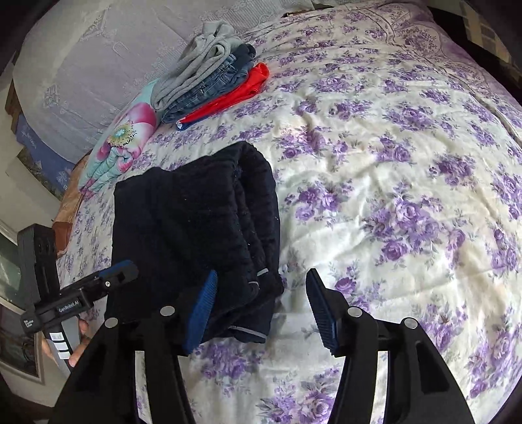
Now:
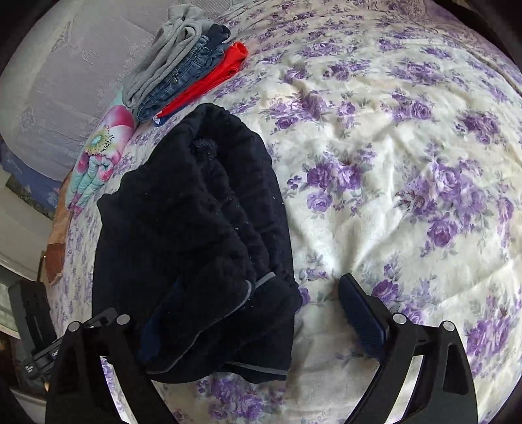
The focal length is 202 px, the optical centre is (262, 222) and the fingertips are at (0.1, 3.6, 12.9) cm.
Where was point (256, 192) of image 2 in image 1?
[264, 211]
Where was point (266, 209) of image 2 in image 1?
[268, 224]
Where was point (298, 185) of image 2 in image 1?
[291, 201]
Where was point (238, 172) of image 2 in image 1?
[253, 194]
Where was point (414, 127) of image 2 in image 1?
[391, 168]
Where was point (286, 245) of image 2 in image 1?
[277, 249]
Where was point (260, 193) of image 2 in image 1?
[267, 213]
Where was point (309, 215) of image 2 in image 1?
[295, 222]
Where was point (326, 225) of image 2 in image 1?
[306, 229]
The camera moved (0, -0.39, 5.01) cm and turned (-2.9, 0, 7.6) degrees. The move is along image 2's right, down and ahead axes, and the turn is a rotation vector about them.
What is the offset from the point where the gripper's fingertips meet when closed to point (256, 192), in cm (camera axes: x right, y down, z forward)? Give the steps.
Match in image 1: (264, 211)
Lens distortion: small
Corrected for the turn = (264, 211) rotated by (2.9, 0, -7.6) degrees = (262, 201)
Parallax in y = 201 - 192 = 9 px, too small to triangulate
Estimated depth: about 12.1 cm
Right of the camera = (x - centre x) * depth / focal length = (256 - 262) * 12.1 / 202 = -0.4 cm
Down from the camera = (y - centre y) * depth / focal length = (192 - 222) * 12.1 / 202 = -1.8 cm
Offset = (right, down, depth) - fingertips = (-0.4, -1.8, 12.1) - (0.1, 3.6, 12.9) = (-0.5, -5.4, -0.8) cm
Between the fingers? no
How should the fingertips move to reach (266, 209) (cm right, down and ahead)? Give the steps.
Match in image 1: (268, 224)
Lens distortion: small
Corrected for the turn = (268, 224) rotated by (2.9, 0, -7.6) degrees = (268, 213)
Parallax in y = 213 - 209 = 4 px, too small to triangulate
Estimated depth: about 11.6 cm
Right of the camera = (x - centre x) * depth / focal length = (266 - 262) * 11.6 / 202 = 0.2 cm
Down from the camera = (y - centre y) * depth / focal length = (209 - 222) * 11.6 / 202 = -0.7 cm
Offset = (right, down, depth) - fingertips = (0.2, -0.7, 11.6) - (0.1, 3.6, 12.9) = (0.1, -4.3, -1.3) cm
Between the fingers? no
